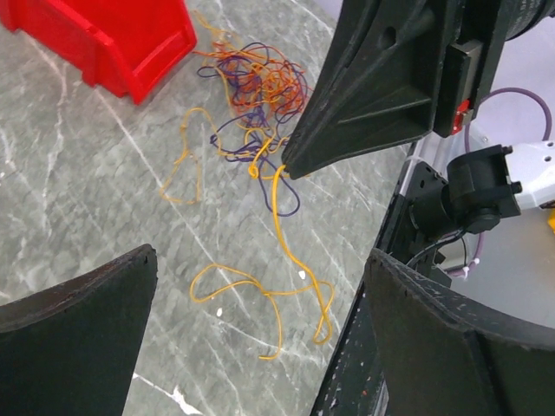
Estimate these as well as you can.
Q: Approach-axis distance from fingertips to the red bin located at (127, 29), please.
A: Roughly 35.4 cm.
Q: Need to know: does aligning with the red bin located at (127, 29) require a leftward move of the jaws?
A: Yes.
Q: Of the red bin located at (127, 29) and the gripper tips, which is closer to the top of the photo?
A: The red bin located at (127, 29).
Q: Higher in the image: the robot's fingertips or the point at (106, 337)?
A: The robot's fingertips.
